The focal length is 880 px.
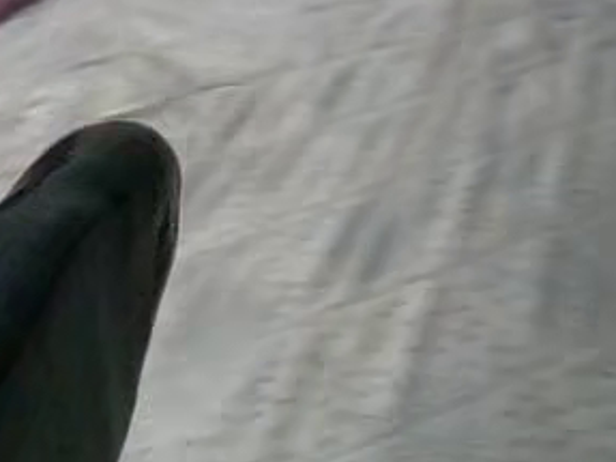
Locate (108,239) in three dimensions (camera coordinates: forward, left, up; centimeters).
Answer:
(8.2, 1.8, -0.1)

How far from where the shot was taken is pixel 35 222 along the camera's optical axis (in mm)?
78

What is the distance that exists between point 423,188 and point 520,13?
307mm

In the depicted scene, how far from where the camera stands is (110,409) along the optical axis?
0.087m

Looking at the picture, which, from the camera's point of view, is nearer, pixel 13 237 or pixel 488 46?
pixel 13 237

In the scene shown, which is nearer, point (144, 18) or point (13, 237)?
point (13, 237)

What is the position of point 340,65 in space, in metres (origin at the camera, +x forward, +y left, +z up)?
(0.826, -0.031, 0.158)

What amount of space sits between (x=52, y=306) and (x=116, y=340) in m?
0.016

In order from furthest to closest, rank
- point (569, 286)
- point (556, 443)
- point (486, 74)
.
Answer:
point (486, 74) > point (569, 286) > point (556, 443)

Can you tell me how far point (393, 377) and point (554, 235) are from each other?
6.86 inches

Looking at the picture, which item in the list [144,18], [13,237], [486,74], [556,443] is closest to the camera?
[13,237]

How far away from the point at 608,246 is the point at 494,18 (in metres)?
0.345

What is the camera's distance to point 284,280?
0.621m

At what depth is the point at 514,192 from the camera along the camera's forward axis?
67.6 centimetres

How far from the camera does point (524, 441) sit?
0.514 meters

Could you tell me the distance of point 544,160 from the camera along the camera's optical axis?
27.63 inches

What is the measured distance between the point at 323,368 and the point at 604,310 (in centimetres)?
19.1

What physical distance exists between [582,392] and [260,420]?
19.4 centimetres

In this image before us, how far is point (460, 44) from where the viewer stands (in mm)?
846

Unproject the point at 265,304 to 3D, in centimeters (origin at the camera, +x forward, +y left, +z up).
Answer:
(60.7, 2.8, -4.8)

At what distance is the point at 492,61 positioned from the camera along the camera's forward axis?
0.819 metres

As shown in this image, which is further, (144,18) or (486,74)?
(144,18)

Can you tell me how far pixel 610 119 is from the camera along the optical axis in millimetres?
741
